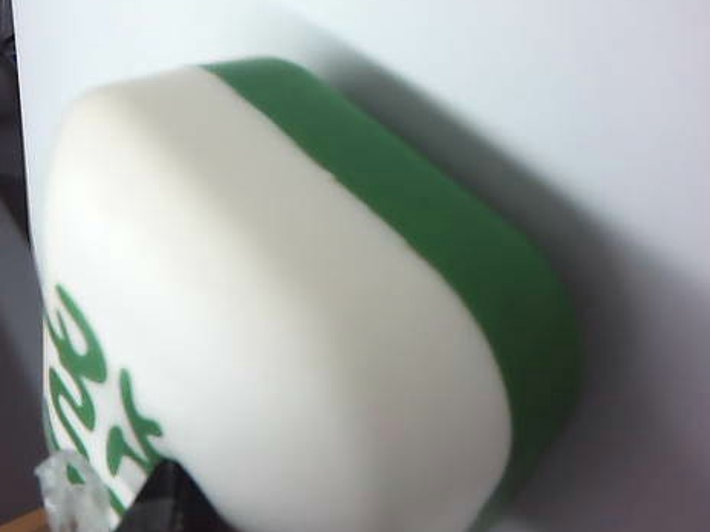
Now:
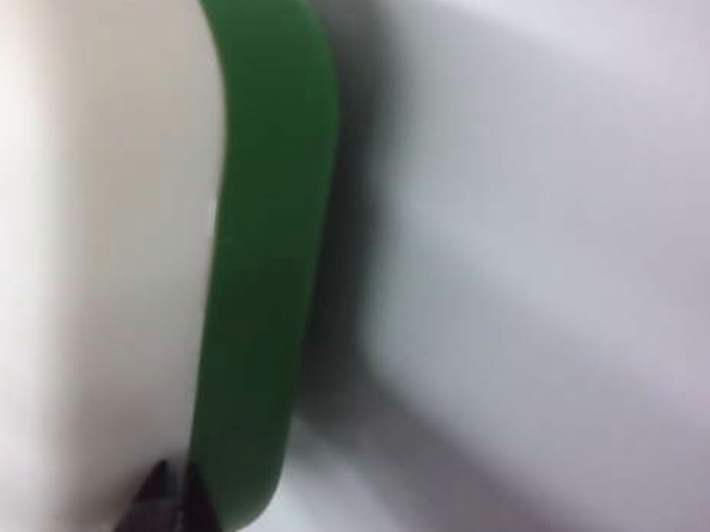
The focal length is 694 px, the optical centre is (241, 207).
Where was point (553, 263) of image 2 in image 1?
[522, 87]
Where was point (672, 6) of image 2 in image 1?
out of view
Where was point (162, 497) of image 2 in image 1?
on the gripper
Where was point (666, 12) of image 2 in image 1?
out of view
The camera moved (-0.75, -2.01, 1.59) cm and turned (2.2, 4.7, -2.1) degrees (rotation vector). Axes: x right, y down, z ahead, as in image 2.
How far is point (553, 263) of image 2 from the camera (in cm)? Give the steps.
In image 1: (522, 87)
Lens distortion: small
Without the rotation = (522, 87) rotated by (-2.2, -4.7, 2.1) degrees = (460, 126)
Shift in y = 126 - 263 = -137 px
Pixels from centre = 126 - 207 = -81 px
Depth = (focal length × move down - pixels from centre × move ahead) / shift = (694 × (-2.01) - (-81) × 1.59) / (-137) = (-1394.94 - (-128.79)) / (-137) = -1266.15 / (-137) = 9.2 cm
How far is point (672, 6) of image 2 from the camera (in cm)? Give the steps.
In image 1: out of view, so can't triangulate
Estimated depth ≈ 7.8 cm
